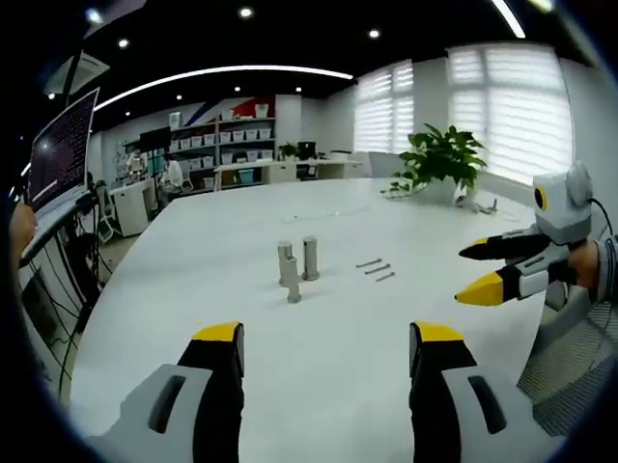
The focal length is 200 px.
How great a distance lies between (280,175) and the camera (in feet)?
9.219

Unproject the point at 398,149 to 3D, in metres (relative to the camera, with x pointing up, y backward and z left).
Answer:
(1.436, -2.994, -1.262)

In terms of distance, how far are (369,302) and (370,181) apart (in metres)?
1.105

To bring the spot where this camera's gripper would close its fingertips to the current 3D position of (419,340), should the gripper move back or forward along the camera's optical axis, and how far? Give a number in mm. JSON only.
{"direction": "back", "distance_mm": 37}

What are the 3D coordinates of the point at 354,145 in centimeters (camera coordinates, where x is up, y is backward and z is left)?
(195.1, -405.2, -71.1)

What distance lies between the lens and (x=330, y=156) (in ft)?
12.161

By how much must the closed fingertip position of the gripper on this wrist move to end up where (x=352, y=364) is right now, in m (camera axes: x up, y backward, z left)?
(-0.068, -0.057, -0.027)

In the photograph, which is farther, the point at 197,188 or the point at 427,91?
the point at 197,188

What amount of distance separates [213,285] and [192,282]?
0.045 m

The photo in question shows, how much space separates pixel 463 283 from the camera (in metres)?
0.282

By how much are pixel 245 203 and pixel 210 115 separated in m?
5.142

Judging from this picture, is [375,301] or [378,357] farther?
[375,301]

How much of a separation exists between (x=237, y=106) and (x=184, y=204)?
501.2 centimetres

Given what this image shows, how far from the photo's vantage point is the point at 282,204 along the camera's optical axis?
2.285ft

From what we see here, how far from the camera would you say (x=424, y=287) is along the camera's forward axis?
0.916 ft

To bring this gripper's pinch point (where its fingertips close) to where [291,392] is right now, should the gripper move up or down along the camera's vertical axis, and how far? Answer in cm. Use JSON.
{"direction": "down", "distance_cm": 8.1}

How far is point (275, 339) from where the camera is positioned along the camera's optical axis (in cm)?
20.1

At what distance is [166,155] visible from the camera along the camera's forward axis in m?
3.691

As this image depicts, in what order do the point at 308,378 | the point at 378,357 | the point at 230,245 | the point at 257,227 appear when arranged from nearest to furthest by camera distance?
the point at 308,378 < the point at 378,357 < the point at 230,245 < the point at 257,227

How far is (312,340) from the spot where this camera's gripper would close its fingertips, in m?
0.103

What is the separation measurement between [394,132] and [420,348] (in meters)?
3.624

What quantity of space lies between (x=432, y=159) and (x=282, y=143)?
15.604 feet

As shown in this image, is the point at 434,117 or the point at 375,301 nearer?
the point at 375,301

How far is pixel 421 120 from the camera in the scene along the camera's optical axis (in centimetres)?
242.2

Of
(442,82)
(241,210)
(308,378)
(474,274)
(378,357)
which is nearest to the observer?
(308,378)

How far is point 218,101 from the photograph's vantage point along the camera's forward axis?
3988 mm

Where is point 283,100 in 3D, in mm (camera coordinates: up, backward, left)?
(3570, -4481, 1010)
